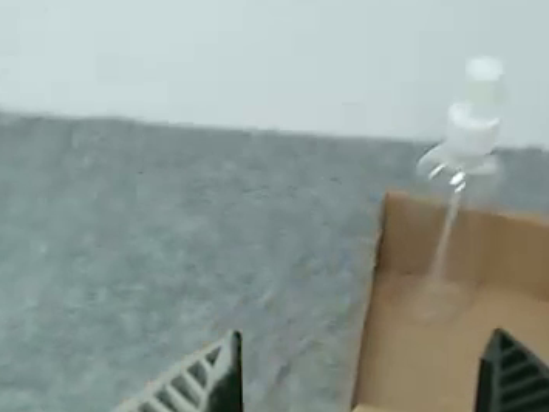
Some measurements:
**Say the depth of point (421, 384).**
approximately 36.5 cm

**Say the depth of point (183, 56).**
approximately 56.8 cm

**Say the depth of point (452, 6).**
approximately 52.2 cm

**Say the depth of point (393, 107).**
approximately 58.0 cm

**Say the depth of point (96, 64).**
approximately 57.8 cm

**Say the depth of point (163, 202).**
approximately 48.7 cm

